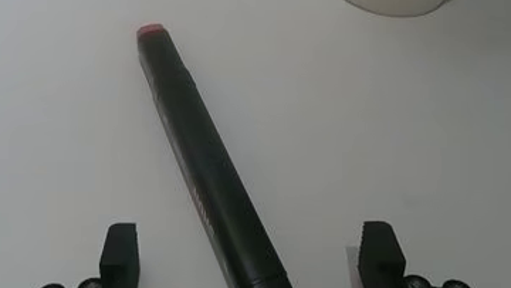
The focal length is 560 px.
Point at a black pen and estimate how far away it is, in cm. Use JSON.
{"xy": [249, 258], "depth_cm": 16.8}
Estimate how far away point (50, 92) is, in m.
0.22
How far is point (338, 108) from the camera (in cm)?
22.7
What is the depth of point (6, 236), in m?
0.18
